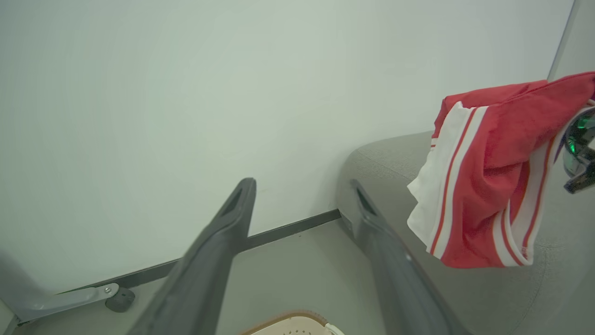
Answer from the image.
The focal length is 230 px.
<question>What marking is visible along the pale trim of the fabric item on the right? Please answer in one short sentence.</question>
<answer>A thin red stripe runs along the white trim.</answer>
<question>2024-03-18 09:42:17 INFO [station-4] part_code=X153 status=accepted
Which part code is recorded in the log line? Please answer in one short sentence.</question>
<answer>The recorded part code is X153.</answer>
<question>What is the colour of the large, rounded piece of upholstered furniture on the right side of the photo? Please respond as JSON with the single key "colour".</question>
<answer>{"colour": "grey"}</answer>
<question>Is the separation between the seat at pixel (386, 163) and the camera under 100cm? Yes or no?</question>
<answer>Yes</answer>
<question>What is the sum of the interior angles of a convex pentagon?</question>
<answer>540 degrees</answer>
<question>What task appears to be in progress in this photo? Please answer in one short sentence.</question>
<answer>A robot appears to be picking up or moving a piece of cloth, possibly as part of tidying laundry.</answer>
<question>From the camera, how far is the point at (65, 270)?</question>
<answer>About 51.7cm</answer>
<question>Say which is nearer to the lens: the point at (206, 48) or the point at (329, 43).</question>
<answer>The point at (206, 48)</answer>
